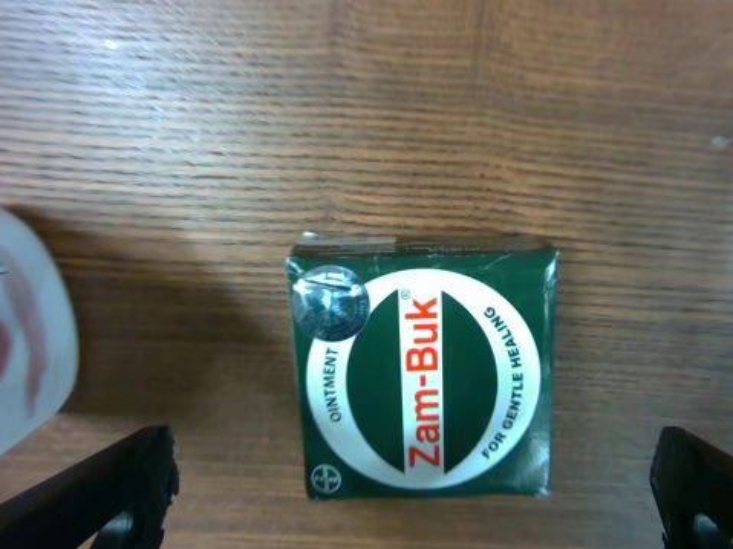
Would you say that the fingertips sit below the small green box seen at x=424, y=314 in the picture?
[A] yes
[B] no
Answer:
[A] yes
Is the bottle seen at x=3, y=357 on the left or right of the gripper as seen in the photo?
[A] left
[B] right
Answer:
[A] left
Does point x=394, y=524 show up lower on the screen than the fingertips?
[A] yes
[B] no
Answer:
[A] yes
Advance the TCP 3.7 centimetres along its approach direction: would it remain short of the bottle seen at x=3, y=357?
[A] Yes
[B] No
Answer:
[B] No
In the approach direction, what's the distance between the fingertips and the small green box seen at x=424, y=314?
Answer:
0.028 metres
